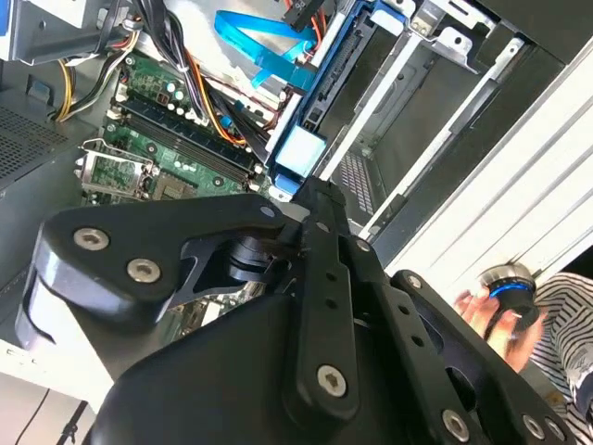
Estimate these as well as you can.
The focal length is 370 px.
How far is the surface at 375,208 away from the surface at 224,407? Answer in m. Just about 0.235 m.
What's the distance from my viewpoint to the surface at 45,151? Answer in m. 0.318 m or so.
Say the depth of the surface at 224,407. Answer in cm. Maybe 6.0 cm.
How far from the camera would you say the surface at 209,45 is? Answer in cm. About 34.0 cm from the camera.
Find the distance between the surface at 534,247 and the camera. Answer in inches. Around 16.8 in.
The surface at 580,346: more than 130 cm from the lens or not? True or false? False
